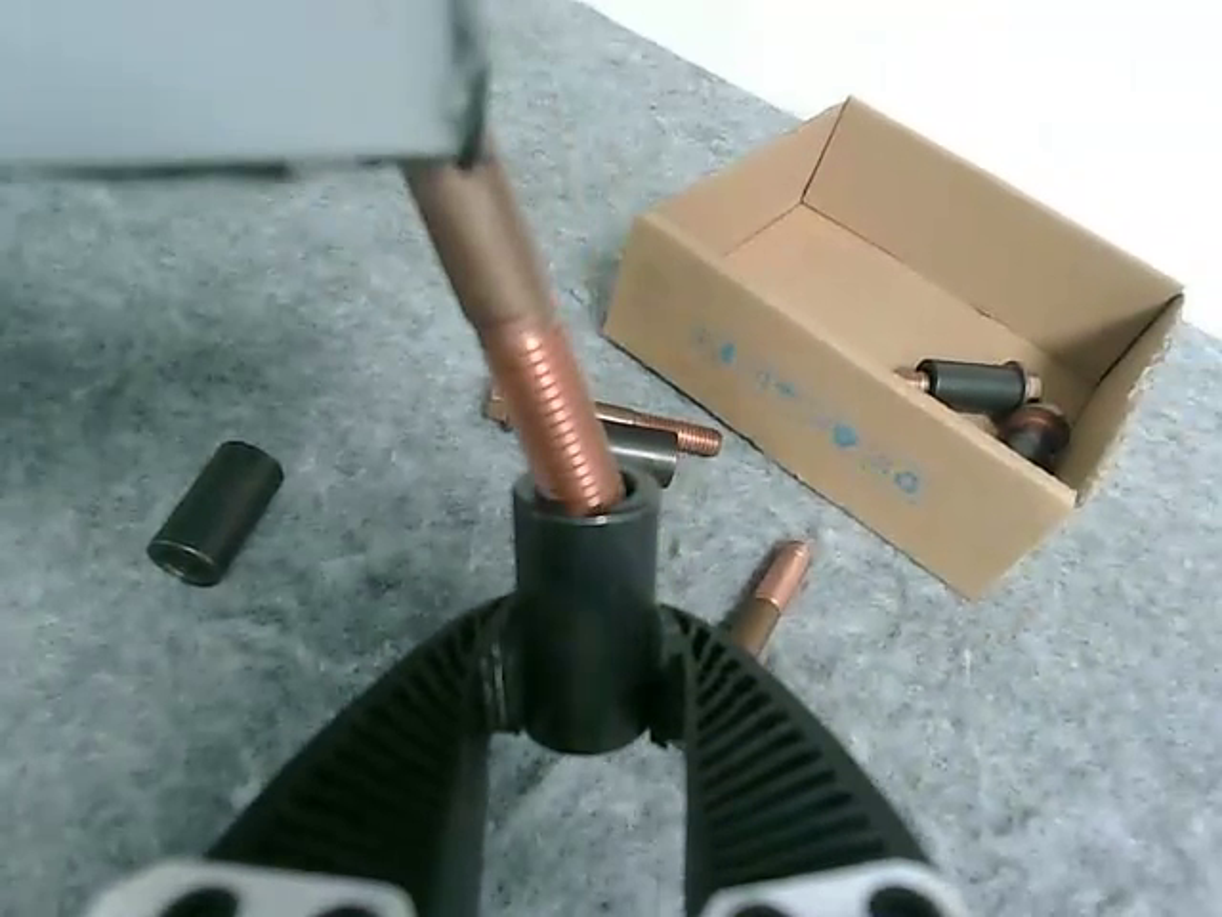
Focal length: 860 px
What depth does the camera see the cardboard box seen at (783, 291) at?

Looking through the camera, the cardboard box seen at (783, 291) is about 34.2 centimeters away.

